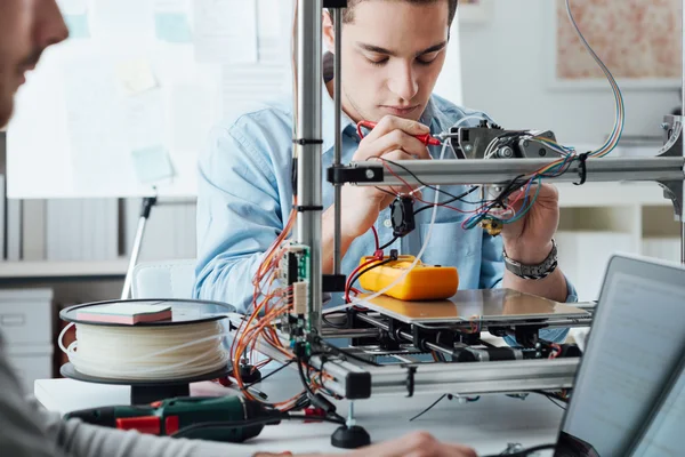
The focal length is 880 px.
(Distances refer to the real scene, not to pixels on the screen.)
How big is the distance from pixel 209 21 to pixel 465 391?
1.82 meters

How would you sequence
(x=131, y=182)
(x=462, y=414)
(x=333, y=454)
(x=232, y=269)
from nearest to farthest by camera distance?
1. (x=333, y=454)
2. (x=462, y=414)
3. (x=232, y=269)
4. (x=131, y=182)

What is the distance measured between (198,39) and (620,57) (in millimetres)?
1701

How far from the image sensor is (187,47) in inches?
96.1

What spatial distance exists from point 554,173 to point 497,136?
91 millimetres

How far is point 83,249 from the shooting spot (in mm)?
2861

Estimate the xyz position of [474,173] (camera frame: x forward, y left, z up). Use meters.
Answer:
(1.01, -0.15, 0.06)

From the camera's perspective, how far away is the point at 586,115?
3305mm

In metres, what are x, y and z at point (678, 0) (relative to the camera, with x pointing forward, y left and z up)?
(3.31, -1.27, 0.86)

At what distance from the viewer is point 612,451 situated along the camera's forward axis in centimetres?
82

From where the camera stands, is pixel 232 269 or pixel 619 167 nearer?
pixel 619 167

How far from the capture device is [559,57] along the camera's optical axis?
10.7 ft

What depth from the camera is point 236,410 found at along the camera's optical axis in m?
0.91

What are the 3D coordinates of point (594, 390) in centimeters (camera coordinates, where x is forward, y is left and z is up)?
(82, -23, -15)

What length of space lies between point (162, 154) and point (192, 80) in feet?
0.73

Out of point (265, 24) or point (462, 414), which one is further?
point (265, 24)

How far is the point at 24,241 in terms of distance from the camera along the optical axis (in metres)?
2.80

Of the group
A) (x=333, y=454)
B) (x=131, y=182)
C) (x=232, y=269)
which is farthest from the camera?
(x=131, y=182)

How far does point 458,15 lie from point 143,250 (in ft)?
4.45

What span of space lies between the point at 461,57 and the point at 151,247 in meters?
1.30

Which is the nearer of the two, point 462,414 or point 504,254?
point 462,414

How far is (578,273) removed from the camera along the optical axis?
9.34 ft

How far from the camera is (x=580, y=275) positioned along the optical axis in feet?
9.33
